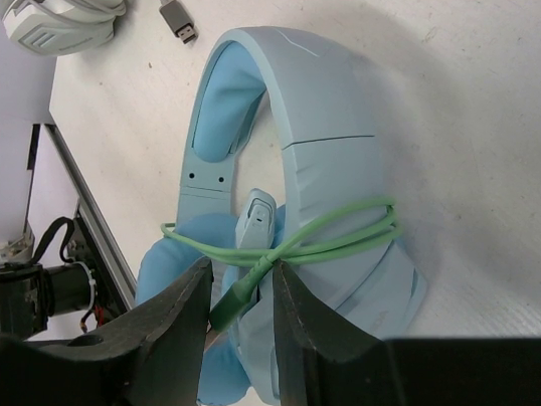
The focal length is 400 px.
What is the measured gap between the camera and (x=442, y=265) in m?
0.198

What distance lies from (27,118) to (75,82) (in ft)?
0.568

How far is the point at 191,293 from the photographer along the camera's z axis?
103mm

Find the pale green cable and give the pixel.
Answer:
[349,228]

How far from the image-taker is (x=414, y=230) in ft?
0.681

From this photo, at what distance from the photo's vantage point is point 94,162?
503mm

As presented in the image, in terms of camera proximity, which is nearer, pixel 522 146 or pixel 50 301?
pixel 522 146

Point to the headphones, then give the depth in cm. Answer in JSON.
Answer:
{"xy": [319, 97], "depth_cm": 15.3}

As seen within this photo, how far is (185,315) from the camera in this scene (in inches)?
3.47

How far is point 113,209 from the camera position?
471mm

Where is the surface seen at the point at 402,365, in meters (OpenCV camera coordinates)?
(0.011, 0.014, 0.033)

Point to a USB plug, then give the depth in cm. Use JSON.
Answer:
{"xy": [178, 19], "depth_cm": 32.9}

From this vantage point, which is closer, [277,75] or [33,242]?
[277,75]

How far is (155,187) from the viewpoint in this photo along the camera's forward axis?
39.4cm

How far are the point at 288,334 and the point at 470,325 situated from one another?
0.148 meters

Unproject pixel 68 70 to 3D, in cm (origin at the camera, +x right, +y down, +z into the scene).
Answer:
(-27.8, -18.2, 53.9)

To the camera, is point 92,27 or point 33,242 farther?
point 33,242

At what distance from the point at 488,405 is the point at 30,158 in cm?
79.1

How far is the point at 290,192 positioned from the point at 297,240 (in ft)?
0.058

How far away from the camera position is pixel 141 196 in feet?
1.373
